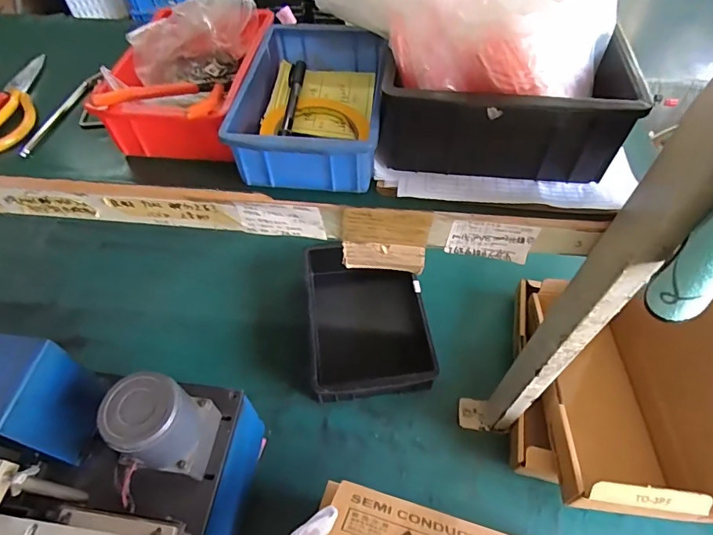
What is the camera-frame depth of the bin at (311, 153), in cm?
43.1
